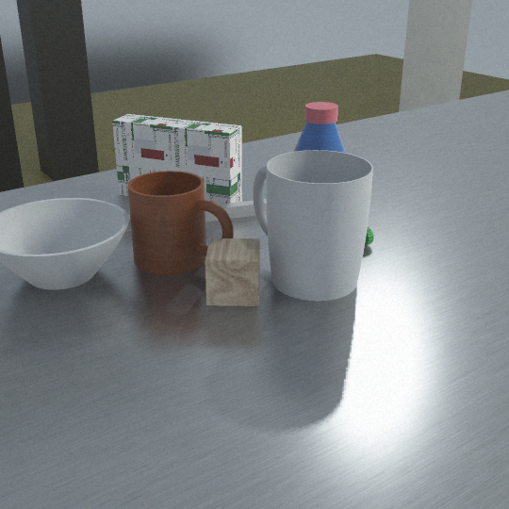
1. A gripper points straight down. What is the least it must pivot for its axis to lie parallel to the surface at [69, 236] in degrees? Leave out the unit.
37
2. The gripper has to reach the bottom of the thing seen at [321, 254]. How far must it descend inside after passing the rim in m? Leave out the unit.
0.105
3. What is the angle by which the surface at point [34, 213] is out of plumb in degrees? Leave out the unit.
30
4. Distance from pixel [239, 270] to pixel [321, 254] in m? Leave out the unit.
0.068
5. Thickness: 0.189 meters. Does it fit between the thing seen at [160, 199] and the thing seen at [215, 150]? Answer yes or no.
no
